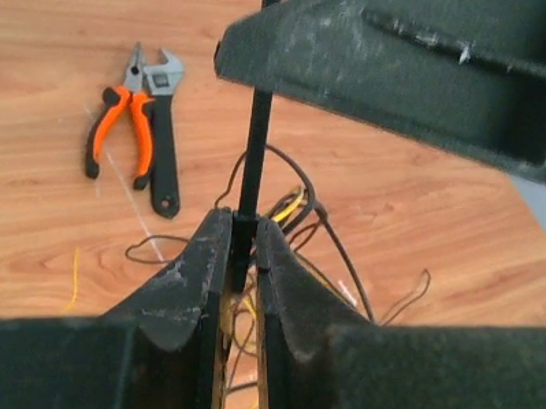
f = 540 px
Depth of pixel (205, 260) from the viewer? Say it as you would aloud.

four inches

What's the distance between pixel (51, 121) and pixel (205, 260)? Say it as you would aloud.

fifteen inches

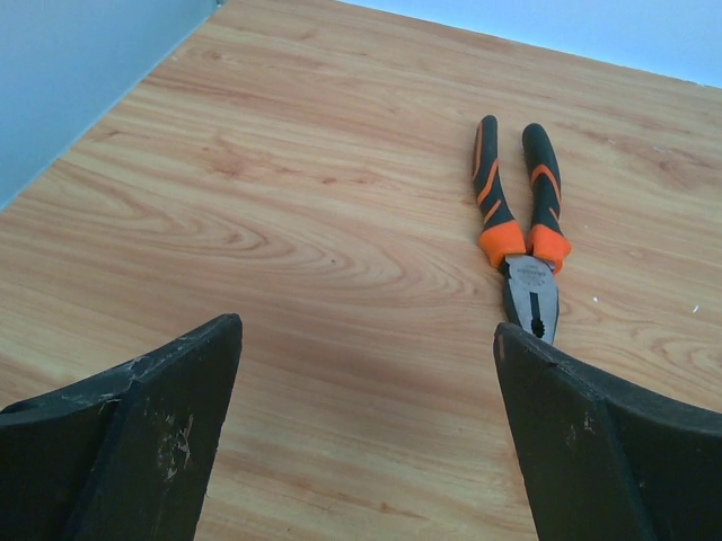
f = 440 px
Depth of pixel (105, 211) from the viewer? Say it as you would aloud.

eleven inches

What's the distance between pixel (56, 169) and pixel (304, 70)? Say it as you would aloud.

eight inches

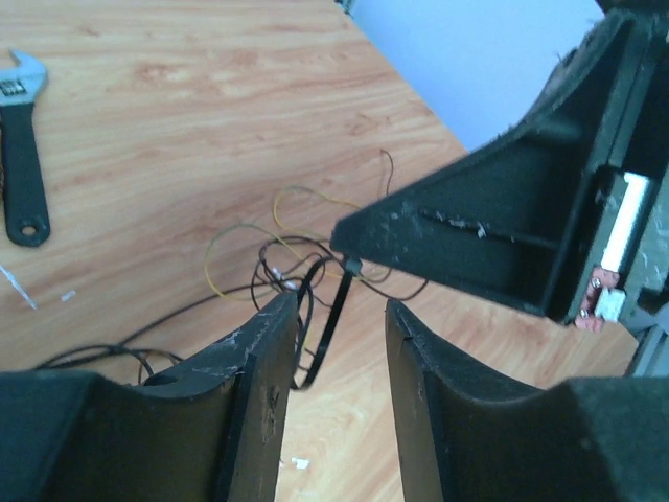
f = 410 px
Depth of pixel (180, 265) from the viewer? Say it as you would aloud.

thirteen inches

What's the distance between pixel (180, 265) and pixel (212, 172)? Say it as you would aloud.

four inches

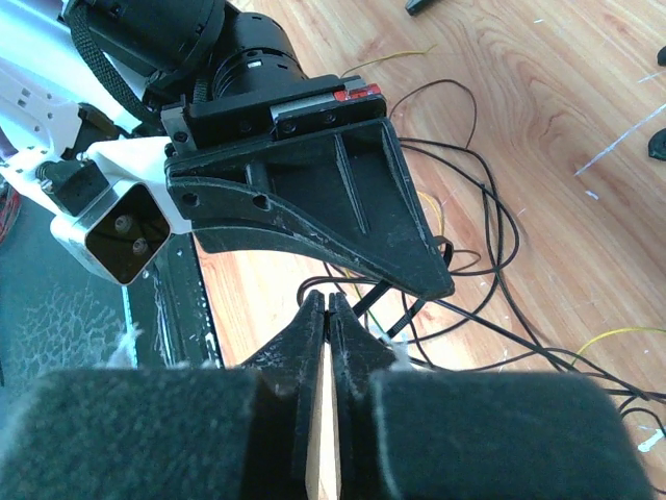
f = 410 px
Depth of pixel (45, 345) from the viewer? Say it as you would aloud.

twenty-three inches

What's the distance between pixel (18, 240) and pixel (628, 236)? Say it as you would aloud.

thirty-five inches

